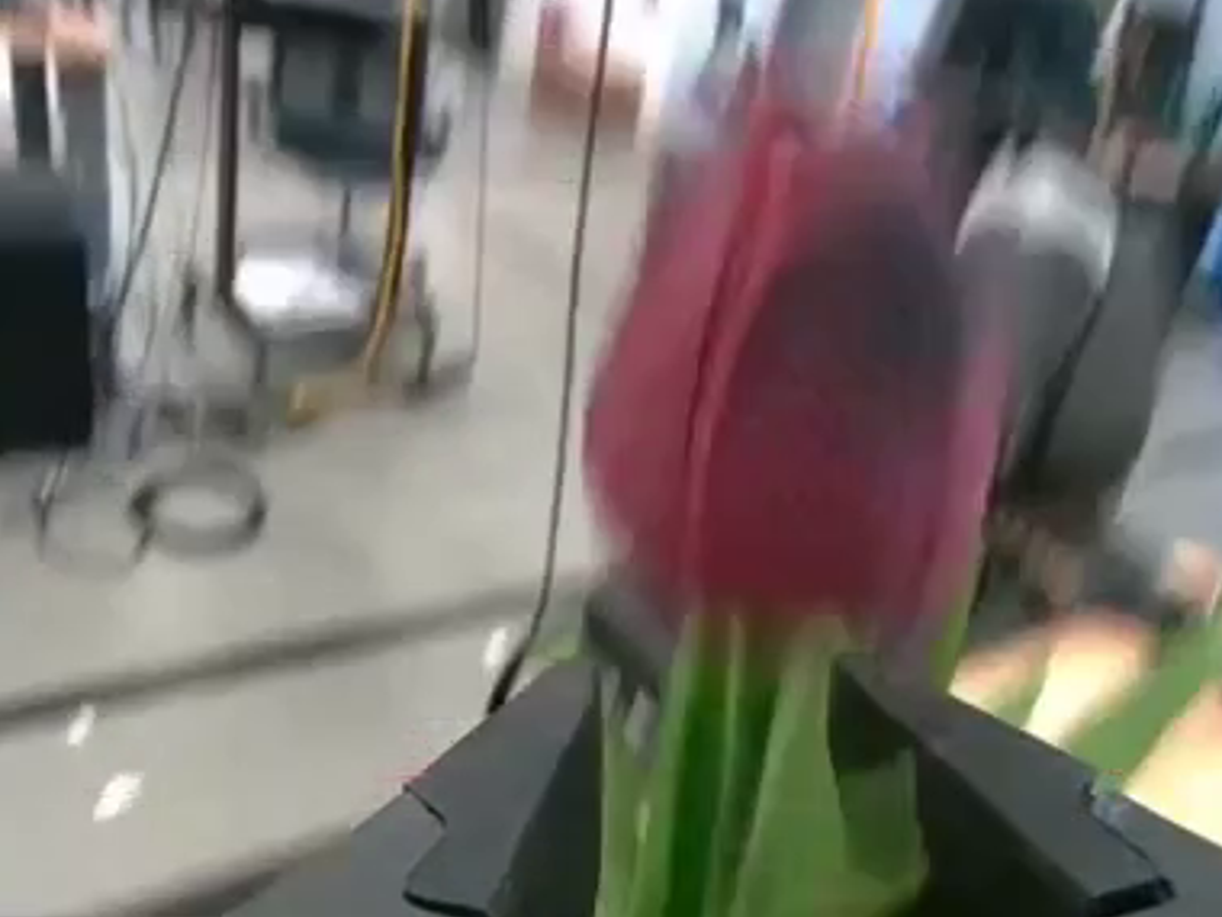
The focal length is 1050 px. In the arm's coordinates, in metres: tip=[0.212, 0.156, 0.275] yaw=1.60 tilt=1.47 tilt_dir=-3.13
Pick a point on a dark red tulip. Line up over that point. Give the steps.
Dark red tulip: at (786, 397)
Spot straight below the gripper: (712, 717)
Offset right in the picture ≈ 0.000 m
Offset up in the picture ≈ 0.012 m
Picture right, in the arm's axes = (cos(yaw), sin(yaw)) = (cos(1.60), sin(1.60)) = (-0.029, 1.000)
Picture up, in the arm's axes = (-sin(yaw), cos(yaw)) = (-1.000, -0.029)
Move = offset right * picture right + offset up * picture up = 0.000 * (-0.029, 1.000) + 0.012 * (-1.000, -0.029) = (-0.012, 0.000) m
Goal = tip + move = (0.212, 0.156) + (-0.012, 0.000) = (0.200, 0.156) m
Distance to move = sqrt((-0.012)^2 + 0.000^2) = 0.012 m
Lined up already (within 0.02 m)? 0.012 < 0.02, so yes
